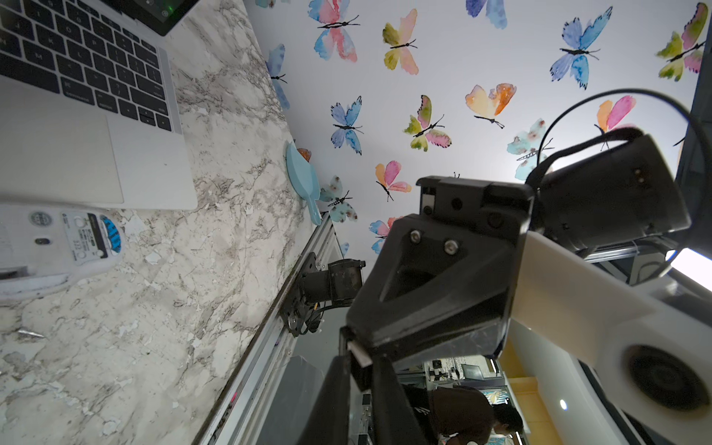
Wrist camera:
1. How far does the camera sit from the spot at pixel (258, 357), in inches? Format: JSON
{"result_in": 15.6}
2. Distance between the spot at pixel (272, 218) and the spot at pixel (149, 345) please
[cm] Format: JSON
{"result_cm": 29.1}
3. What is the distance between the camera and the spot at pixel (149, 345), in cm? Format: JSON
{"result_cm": 25.5}
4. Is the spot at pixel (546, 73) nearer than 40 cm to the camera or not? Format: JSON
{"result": false}
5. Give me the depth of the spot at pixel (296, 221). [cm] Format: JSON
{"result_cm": 61.4}
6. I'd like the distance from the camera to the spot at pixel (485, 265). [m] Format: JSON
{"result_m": 0.106}
